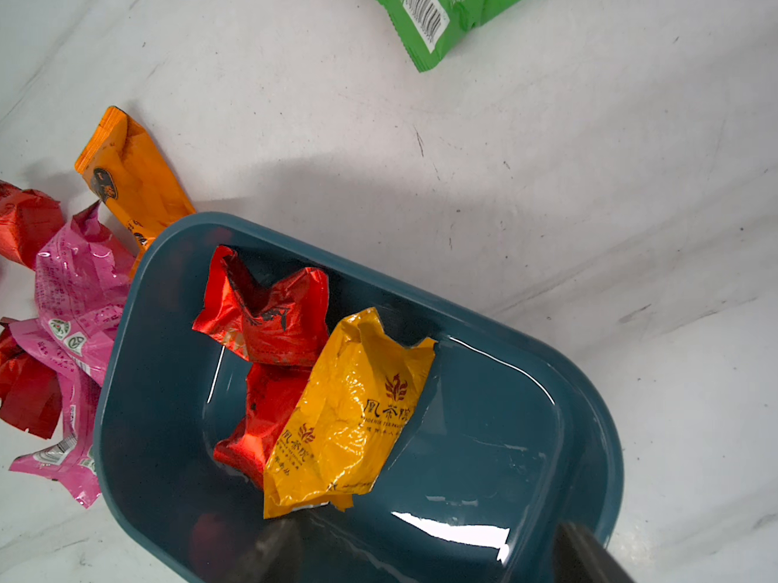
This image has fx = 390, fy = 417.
**Is the arm lined up on the red bag at column 275, row 385, give or take 5 centimeters?**
nope

**Question for the scene: gripper goes 20 centimeters ahead in its facing direction — is the red bag at column 275, row 385 still beyond it?**
nope

**As seen by the hand camera, should the hand move up or down to line up on the green snack packet?**
up

